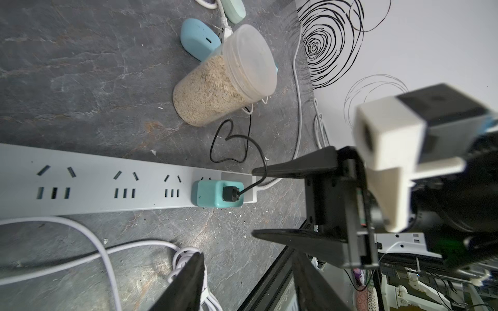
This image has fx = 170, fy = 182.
Would pushing the teal charger at (210,193) toward the grey power strip at (108,188) send it rightward in this image?
no
After a quarter turn clockwise, is the teal charger at (210,193) below or above the grey power strip at (108,188)?
below
